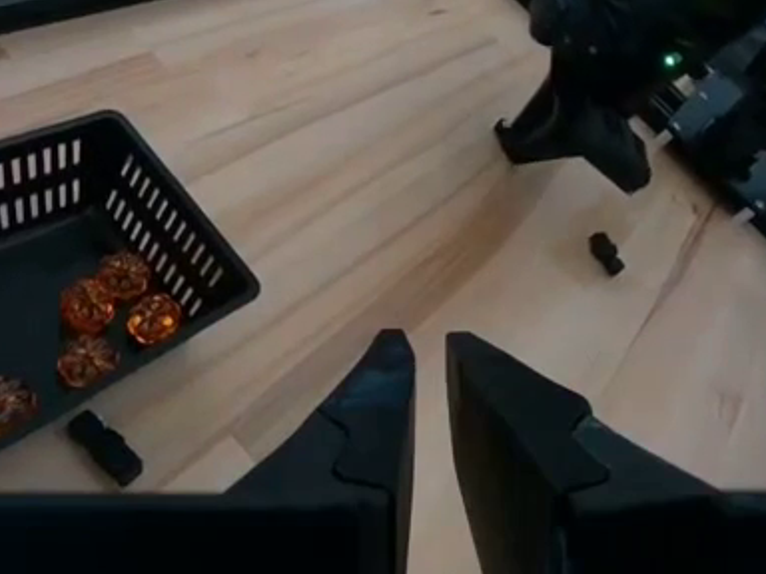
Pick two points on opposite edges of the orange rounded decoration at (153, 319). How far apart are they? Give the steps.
Real size ≈ 2.3 cm
Endpoints: (135, 338), (173, 300)
Size in the image = √((173 − 135)² + (338 − 300)²) = 54 px
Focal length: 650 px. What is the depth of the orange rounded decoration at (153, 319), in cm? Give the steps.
Depth = focal length × real size / size in the image = 650 × 2.3 / 54 = 27.7 cm
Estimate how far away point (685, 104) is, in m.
0.66
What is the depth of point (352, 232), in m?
0.40
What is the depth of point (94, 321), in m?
0.28
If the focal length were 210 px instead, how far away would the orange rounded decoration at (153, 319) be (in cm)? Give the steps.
Depth = focal length × real size / size in the image = 210 × 2.3 / 54 = 8.9 cm
